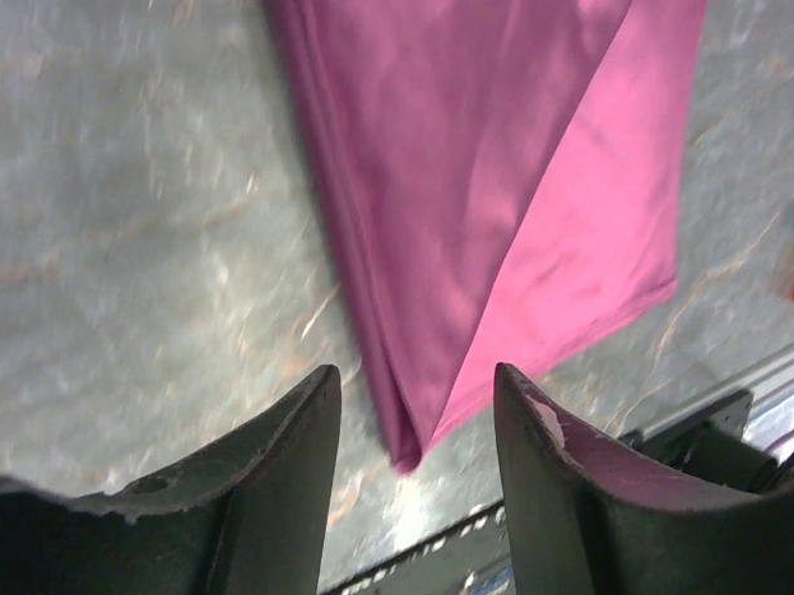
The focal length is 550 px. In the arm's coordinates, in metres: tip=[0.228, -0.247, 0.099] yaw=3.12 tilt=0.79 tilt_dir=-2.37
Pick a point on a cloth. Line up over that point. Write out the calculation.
Cloth: at (493, 108)
Going straight down, the gripper lands at: (283, 291)
Gap right in the image ≈ 0.104 m
Gap up in the image ≈ 0.067 m
Image right, in the arm's axes = (cos(yaw), sin(yaw)) = (cos(3.12), sin(3.12)) = (-1.000, 0.022)
Image up, in the arm's axes = (-sin(yaw), cos(yaw)) = (-0.022, -1.000)
Move = gap right × image right + gap up × image up = 0.104 × (-1.000, 0.022) + 0.067 × (-0.022, -1.000) = (-0.105, -0.065) m
Target = tip + move = (0.228, -0.247) + (-0.105, -0.065) = (0.123, -0.312) m
Distance to move = √((-0.105)² + (-0.065)²) = 0.123 m
Lined up already (within 0.02 m)? 0.123 ≥ 0.02, so no
